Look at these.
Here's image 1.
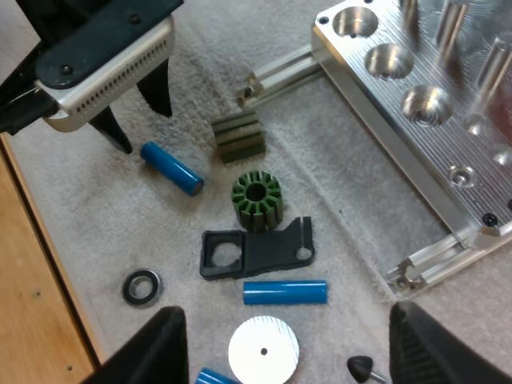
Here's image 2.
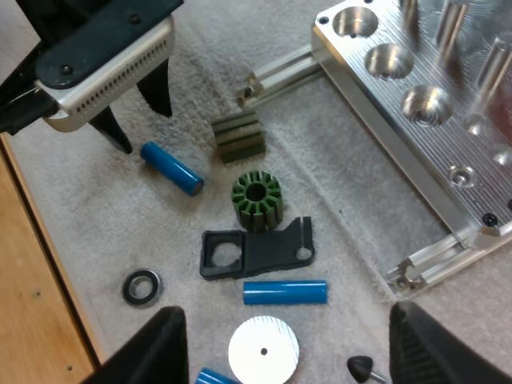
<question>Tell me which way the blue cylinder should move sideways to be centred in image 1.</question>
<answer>right</answer>
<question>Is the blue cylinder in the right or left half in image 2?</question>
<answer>left</answer>
